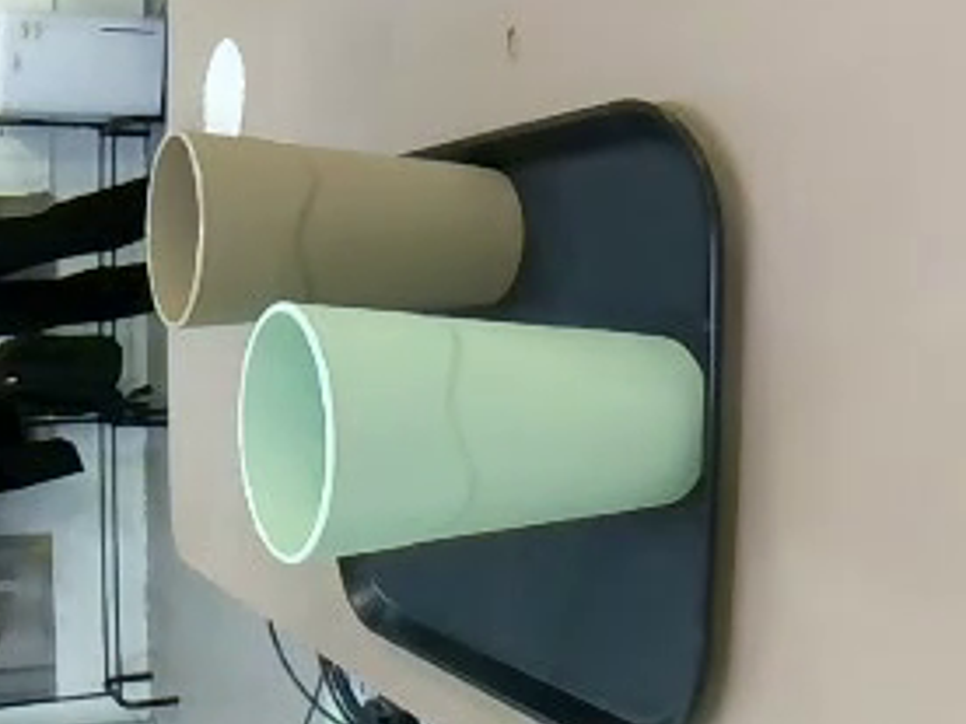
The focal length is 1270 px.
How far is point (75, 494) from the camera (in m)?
4.381
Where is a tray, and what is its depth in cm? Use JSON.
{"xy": [575, 624], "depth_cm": 54.9}
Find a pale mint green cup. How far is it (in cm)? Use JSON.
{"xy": [390, 424], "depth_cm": 39.2}
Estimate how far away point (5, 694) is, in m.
4.345
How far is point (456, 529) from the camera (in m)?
0.426
